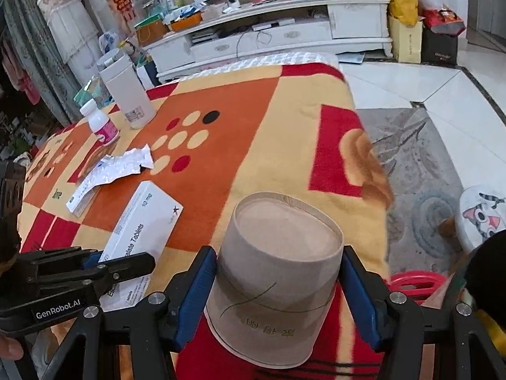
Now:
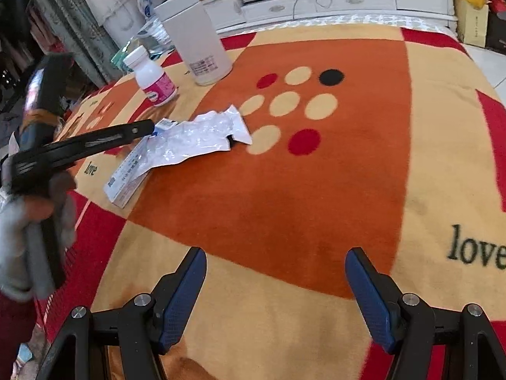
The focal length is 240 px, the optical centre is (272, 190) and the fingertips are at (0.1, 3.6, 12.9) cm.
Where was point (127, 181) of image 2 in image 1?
[82, 197]
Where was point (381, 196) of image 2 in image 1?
[215, 190]
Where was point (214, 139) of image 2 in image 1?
[131, 166]
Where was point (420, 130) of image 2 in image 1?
[256, 145]
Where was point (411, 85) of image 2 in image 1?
[265, 112]
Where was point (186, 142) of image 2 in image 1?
[115, 169]
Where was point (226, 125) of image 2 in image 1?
[140, 157]
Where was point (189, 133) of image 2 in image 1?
[117, 164]
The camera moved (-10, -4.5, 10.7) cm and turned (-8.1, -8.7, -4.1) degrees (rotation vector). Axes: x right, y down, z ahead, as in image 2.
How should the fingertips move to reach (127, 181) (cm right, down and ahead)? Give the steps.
Same point in image 1: (82, 197)
Lens distortion: noticeable, but triangulation still works here
With the camera's turn undone = (82, 197) rotated by (8.1, 8.7, 4.1) degrees = (135, 153)
Parallax in y = 153 - 181 = -28 px
Pixels from centre = 153 - 190 = -37 px
Depth = (focal length · move down - pixels from centre · move ahead) / parallax = (240 · (-4.5) - (-37) · 10.7) / (-28) = (-1080 - (-395.9)) / (-28) = -684.1 / (-28) = 24.4 cm
Right of the camera ≈ -16.9 cm
Down from the camera ≈ -1.1 cm
From the fingertips = (right, down, depth) - fingertips = (-16.9, -1.1, 24.4) - (0.1, 3.6, 12.9) = (-17.0, -4.7, 11.5) cm
If I closed now, would that point be between the fingertips? no
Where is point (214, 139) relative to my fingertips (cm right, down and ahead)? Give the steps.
Same point in image 1: (131, 166)
Lens distortion: too large to triangulate
Depth by eye ≈ 22.4 cm
Right of the camera ≈ -5.6 cm
Down from the camera ≈ -4.9 cm
From the fingertips = (right, down, depth) - fingertips = (-5.6, -4.9, 22.4) - (0.1, 3.6, 12.9) = (-5.7, -8.5, 9.5) cm
If I closed now, would that point be between the fingertips? no
